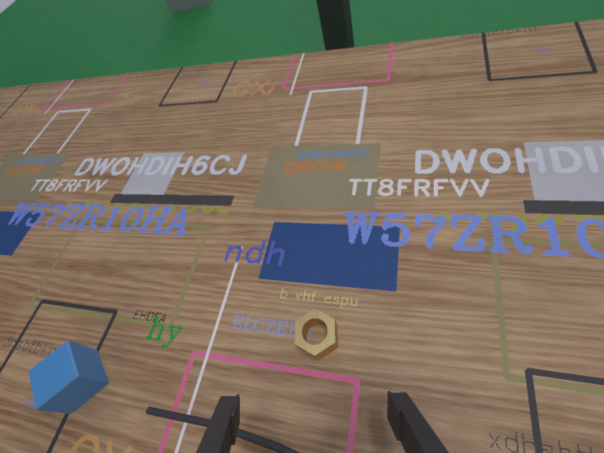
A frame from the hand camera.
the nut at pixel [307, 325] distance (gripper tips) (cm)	7.8
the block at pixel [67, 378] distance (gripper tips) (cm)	17.2
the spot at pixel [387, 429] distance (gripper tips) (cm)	7.0
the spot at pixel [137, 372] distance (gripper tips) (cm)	15.6
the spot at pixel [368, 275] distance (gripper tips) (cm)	11.2
